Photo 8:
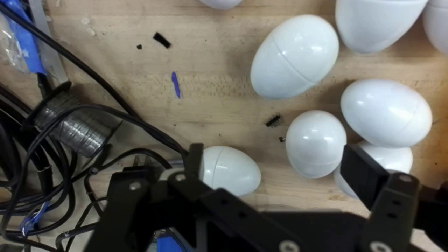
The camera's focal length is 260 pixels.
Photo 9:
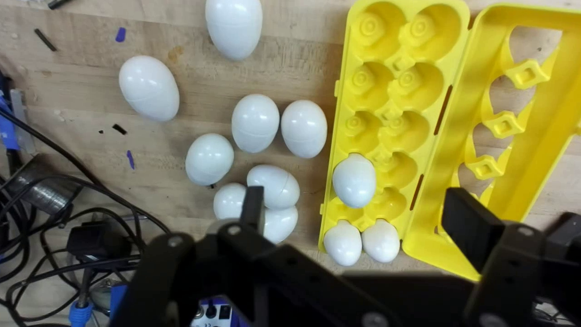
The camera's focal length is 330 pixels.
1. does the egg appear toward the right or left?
left
